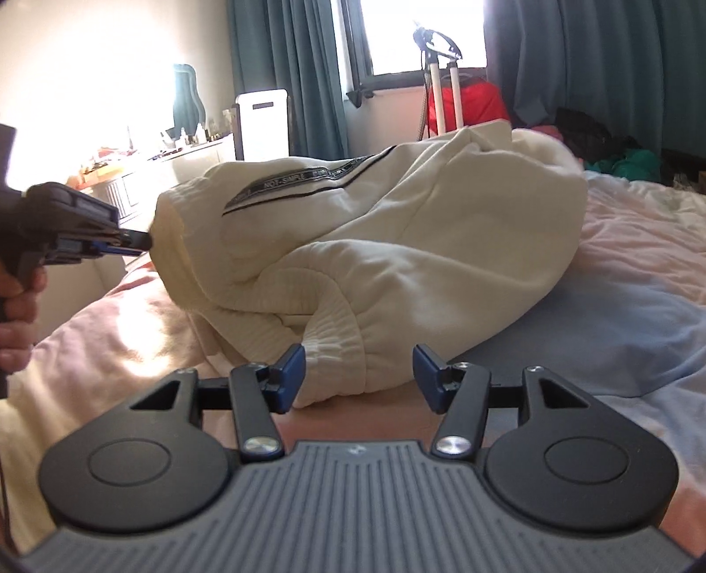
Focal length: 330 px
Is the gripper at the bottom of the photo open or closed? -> The gripper is open.
how far away is the point at [465, 121] from the camera in this shot
(in cm) Roughly is fine. Answer in JSON. -> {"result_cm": 119}
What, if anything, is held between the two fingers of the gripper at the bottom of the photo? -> Nothing is held between its fingers.
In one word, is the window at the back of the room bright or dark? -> Bright
In this image, which is closer: the bed at pixel [639, 273] or the point at [176, 144]? Answer in JSON. -> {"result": "bed at pixel [639, 273]"}
The point at [315, 410] is how far from the camera, in cm? Roughly is fine. Answer in JSON. -> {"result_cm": 19}
Report the depth value at the point at [483, 9]. (in cm) Roughly is fine. Answer in JSON. -> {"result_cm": 109}
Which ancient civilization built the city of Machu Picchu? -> The Inca
